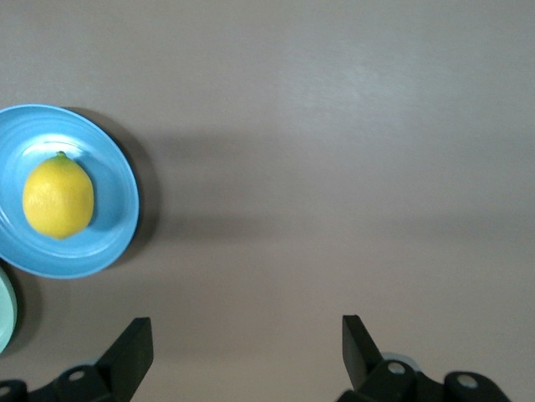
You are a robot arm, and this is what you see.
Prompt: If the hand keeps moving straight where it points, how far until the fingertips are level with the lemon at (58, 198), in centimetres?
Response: Still 16.6cm.

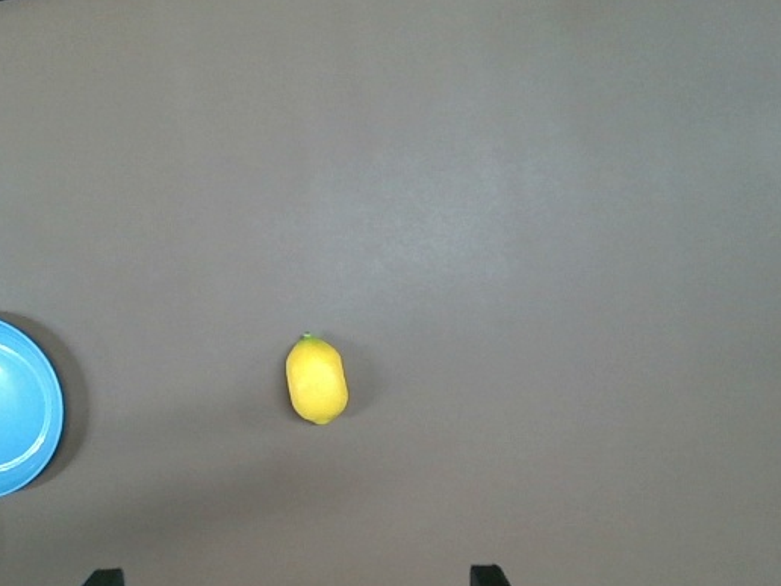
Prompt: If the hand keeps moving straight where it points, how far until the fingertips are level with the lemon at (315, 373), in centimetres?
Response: Still 40.8cm.

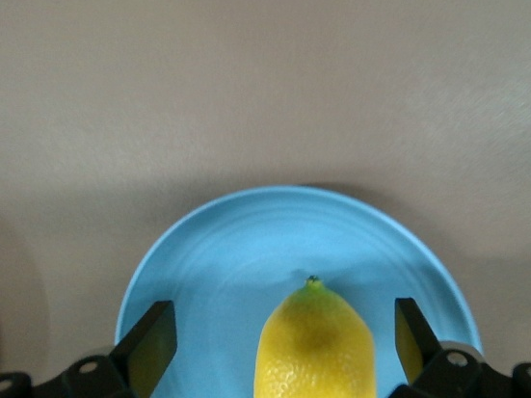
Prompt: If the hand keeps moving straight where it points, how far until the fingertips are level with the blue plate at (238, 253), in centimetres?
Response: Still 5.2cm.

